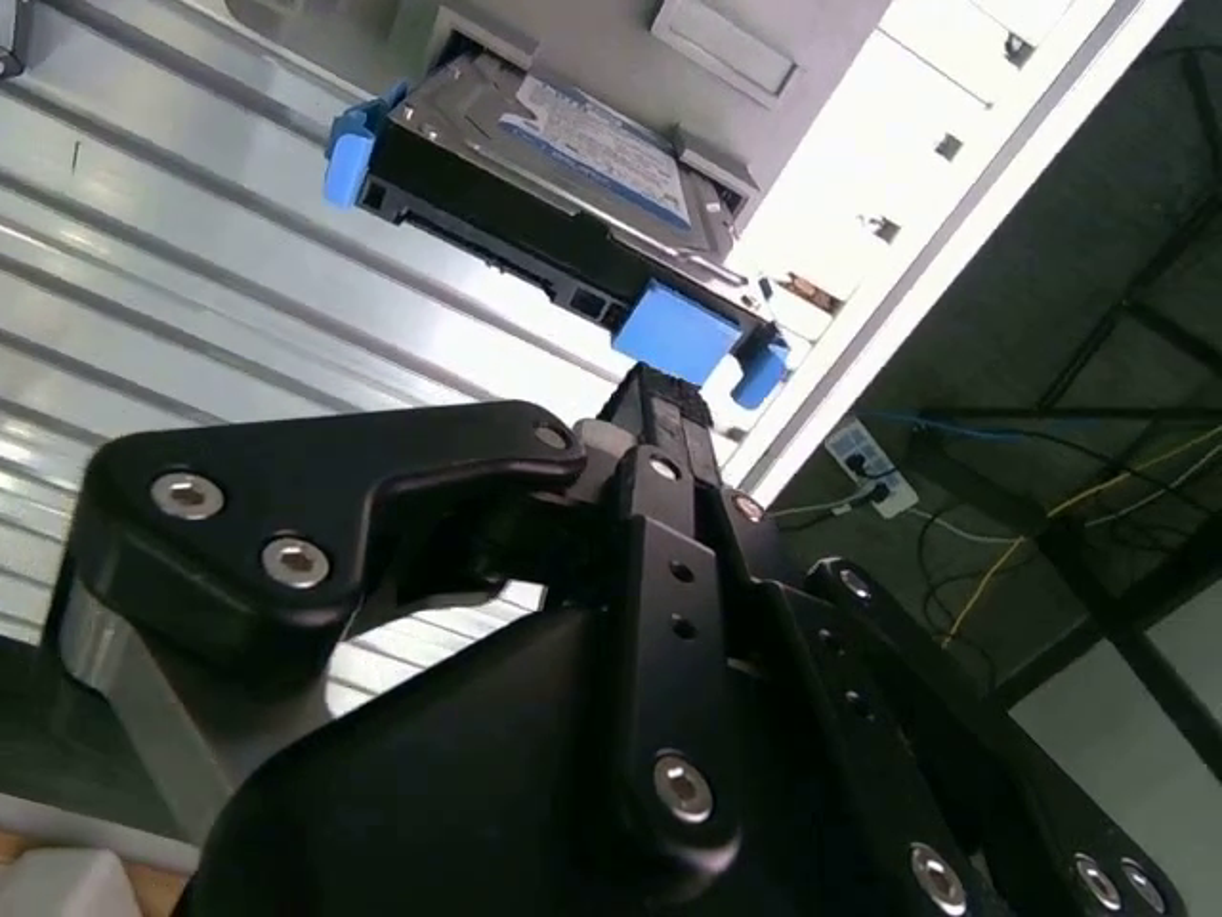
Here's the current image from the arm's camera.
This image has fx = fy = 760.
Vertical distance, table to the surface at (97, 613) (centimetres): 27.7
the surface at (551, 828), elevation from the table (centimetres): 29.3
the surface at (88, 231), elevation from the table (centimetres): 0.0
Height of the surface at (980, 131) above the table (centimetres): 0.0
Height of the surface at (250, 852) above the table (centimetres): 30.0
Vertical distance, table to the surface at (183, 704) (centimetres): 28.6
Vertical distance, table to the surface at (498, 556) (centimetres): 24.5
